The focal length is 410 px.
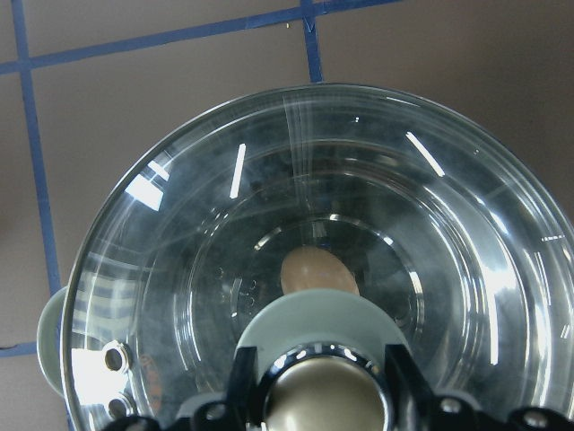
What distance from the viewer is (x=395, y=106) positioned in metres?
0.206

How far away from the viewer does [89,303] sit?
0.662ft

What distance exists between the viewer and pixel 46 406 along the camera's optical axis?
34.8 centimetres

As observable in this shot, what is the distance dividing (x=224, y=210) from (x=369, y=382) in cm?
14.9

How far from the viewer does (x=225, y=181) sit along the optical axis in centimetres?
23.8

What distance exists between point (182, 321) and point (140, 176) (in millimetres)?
102

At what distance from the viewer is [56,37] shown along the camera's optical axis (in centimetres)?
34.8

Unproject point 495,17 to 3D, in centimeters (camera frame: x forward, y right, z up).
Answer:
(32.2, 15.9, 15.2)

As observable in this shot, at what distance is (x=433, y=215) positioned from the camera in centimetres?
25.3

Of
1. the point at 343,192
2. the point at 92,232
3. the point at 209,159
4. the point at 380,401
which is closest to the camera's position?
the point at 380,401

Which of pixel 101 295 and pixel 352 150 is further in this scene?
pixel 352 150

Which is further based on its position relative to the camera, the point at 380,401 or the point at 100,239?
the point at 100,239

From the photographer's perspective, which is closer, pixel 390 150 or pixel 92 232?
pixel 92 232

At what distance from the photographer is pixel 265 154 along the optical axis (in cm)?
23.3

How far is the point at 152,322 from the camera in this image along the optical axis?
0.764 feet

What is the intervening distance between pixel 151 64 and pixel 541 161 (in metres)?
0.320

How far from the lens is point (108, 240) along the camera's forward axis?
201 mm

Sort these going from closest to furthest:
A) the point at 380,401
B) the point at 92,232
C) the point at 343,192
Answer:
the point at 380,401 → the point at 92,232 → the point at 343,192

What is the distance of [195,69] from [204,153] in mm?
157

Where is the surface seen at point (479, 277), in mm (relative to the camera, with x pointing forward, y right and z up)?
(244, 110, -38)

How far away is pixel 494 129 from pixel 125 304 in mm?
289

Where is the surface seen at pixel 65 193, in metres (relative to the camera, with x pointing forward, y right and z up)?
(0.347, -0.191, 0.016)

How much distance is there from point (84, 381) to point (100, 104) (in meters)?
0.233
